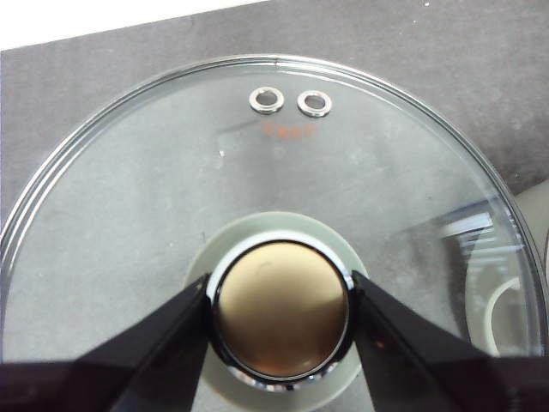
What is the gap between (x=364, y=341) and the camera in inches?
4.31

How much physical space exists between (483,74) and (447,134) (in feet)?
1.084

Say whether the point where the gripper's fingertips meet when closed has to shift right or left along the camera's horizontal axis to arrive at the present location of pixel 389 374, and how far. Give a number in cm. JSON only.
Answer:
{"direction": "right", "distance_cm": 2.6}

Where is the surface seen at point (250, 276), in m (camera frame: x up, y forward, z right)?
(-0.019, 0.106, -0.008)

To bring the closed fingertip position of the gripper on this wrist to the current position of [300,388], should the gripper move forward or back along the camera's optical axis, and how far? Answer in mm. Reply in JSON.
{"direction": "back", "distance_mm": 25}

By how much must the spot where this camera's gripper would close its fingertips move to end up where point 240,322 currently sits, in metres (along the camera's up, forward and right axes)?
(-0.004, -0.029, -0.011)

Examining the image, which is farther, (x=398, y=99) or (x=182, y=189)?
(x=182, y=189)

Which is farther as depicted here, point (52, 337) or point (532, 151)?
point (532, 151)

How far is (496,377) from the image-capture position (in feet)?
0.177

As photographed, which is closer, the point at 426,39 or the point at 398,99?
the point at 398,99

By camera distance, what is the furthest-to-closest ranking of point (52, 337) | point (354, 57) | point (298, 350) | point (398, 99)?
point (354, 57), point (52, 337), point (398, 99), point (298, 350)

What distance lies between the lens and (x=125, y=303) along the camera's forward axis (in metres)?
0.392

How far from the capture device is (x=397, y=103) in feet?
0.637

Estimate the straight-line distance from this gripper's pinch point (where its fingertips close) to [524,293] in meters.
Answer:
0.113

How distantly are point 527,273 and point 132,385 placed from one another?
16.6 centimetres

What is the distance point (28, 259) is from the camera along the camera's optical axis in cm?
40.6

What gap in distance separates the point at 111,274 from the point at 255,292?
0.344m

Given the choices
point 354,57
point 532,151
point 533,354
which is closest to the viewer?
point 533,354

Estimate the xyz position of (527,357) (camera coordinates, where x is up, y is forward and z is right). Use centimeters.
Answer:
(-2.2, 5.6, 3.5)

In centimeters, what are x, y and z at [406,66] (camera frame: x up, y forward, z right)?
(16.6, 46.5, 14.9)

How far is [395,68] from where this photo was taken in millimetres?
465

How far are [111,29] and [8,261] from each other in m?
0.427

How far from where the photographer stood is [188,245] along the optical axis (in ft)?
1.349

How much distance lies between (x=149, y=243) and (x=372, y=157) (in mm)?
261

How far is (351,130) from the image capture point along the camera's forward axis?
444mm

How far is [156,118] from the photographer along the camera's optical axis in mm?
451

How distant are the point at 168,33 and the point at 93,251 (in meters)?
0.282
